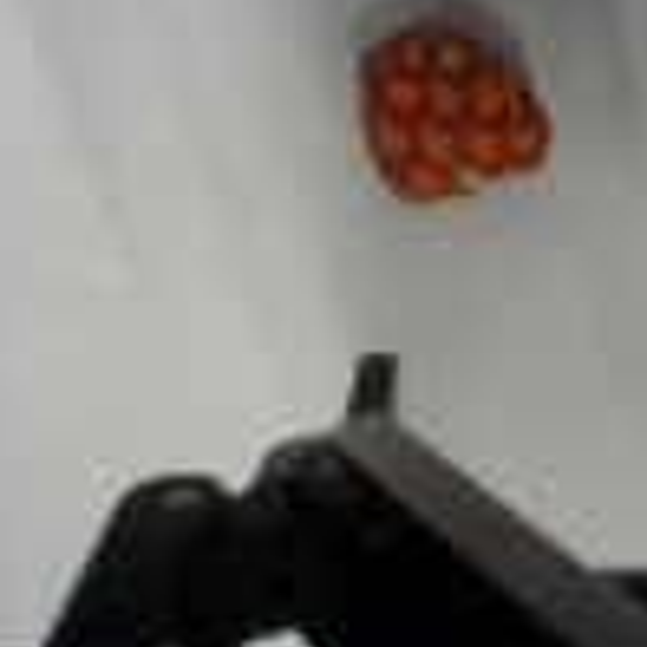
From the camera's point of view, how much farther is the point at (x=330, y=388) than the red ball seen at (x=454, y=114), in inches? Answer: about 4.4 in
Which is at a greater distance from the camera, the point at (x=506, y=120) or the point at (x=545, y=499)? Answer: the point at (x=545, y=499)
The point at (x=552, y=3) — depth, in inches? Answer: about 10.8 in
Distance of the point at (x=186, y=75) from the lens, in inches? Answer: about 12.2 in
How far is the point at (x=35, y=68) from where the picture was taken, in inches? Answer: about 12.5 in
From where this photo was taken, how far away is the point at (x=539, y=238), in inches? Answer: about 12.3 in
